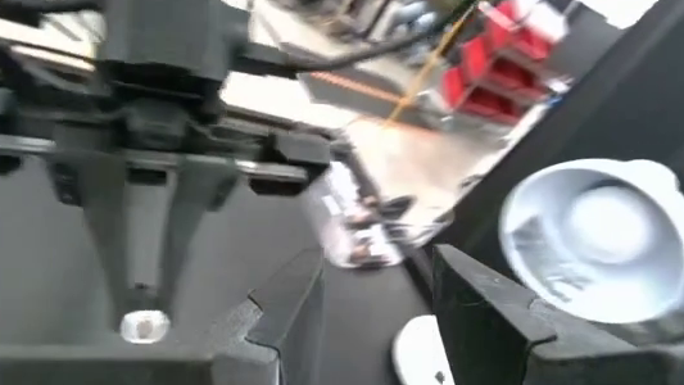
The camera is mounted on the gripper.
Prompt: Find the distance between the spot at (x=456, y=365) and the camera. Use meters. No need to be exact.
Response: 0.09 meters.

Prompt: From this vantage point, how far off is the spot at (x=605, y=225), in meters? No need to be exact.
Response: 0.32 meters.

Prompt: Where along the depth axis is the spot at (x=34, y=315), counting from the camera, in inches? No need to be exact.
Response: 13 inches.

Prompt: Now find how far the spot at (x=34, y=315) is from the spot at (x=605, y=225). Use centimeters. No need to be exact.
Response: 45 centimeters.

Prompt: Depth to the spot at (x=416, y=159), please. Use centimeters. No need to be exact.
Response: 363 centimeters.

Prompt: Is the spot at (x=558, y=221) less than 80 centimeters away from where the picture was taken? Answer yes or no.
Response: Yes.

